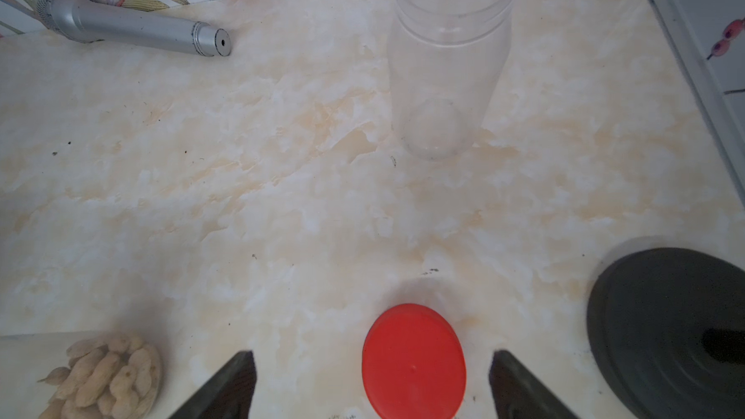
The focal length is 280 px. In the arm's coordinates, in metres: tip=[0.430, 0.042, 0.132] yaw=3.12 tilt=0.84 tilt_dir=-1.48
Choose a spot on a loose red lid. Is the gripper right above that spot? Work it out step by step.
Loose red lid: at (413, 370)
Spot straight below the gripper: (390, 351)
Offset right in the picture ≈ 0.014 m
Offset up in the picture ≈ -0.010 m
Picture right, in the arm's axes = (cos(yaw), sin(yaw)) = (cos(3.12), sin(3.12)) = (-1.000, 0.022)
Picture up, in the arm's axes = (-sin(yaw), cos(yaw)) = (-0.022, -1.000)
Move = offset right * picture right + offset up * picture up = 0.014 * (-1.000, 0.022) + (-0.010) * (-0.022, -1.000) = (-0.014, 0.010) m
Goal = tip + move = (0.430, 0.042) + (-0.014, 0.010) = (0.416, 0.052) m
Length of the move = sqrt((-0.014)^2 + 0.010^2) = 0.017 m
Lined up (within 0.02 m)? 0.017 < 0.02, so yes
